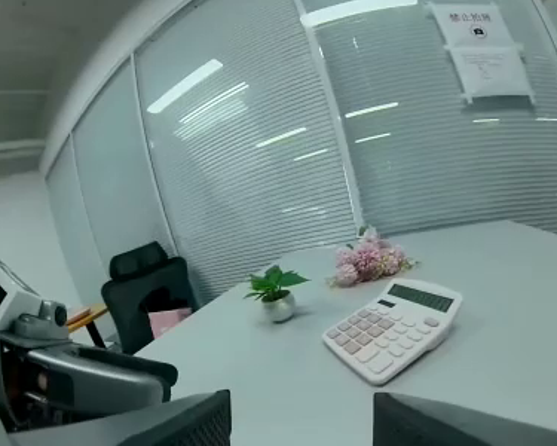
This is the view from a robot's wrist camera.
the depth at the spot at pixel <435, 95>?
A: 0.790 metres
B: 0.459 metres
A
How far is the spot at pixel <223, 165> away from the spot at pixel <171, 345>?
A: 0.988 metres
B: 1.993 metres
A
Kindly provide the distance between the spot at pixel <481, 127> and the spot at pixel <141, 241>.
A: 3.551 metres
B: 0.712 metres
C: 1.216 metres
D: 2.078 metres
D
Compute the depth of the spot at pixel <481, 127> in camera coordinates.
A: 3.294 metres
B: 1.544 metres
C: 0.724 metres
C
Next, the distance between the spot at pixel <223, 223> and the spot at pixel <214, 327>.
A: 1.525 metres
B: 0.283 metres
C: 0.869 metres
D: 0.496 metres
C
